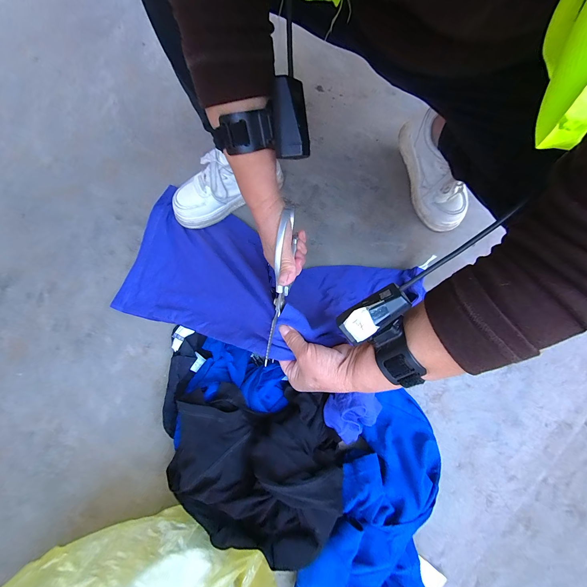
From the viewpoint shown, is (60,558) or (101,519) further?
(101,519)

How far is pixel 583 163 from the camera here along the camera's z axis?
0.498 ft

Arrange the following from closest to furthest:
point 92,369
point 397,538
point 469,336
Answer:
1. point 469,336
2. point 397,538
3. point 92,369

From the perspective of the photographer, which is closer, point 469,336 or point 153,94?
point 469,336

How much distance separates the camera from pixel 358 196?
0.584 metres

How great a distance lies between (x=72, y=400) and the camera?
0.454 metres

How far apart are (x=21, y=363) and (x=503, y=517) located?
854mm

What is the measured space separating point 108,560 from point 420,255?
64.0 cm

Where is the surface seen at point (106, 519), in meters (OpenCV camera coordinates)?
(-0.287, 0.348, 0.397)

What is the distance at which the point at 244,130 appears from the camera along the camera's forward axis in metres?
0.258

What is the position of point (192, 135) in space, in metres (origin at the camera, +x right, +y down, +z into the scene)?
(-0.246, -0.386, 0.632)

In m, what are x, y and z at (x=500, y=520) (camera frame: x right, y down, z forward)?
(0.321, 0.352, 0.400)

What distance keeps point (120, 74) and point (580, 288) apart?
3.343ft

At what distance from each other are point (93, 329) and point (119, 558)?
0.360 m

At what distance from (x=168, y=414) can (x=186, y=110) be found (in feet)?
2.318

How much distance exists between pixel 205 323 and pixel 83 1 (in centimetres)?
109.8

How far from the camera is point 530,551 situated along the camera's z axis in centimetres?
41.2

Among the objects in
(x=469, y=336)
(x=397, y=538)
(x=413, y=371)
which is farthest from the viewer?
(x=397, y=538)

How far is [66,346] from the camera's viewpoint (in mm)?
478

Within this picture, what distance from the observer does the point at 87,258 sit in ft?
1.753

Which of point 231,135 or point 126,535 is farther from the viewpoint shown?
point 126,535

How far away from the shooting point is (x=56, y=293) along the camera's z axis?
51.4cm

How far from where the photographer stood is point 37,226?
55.7 centimetres
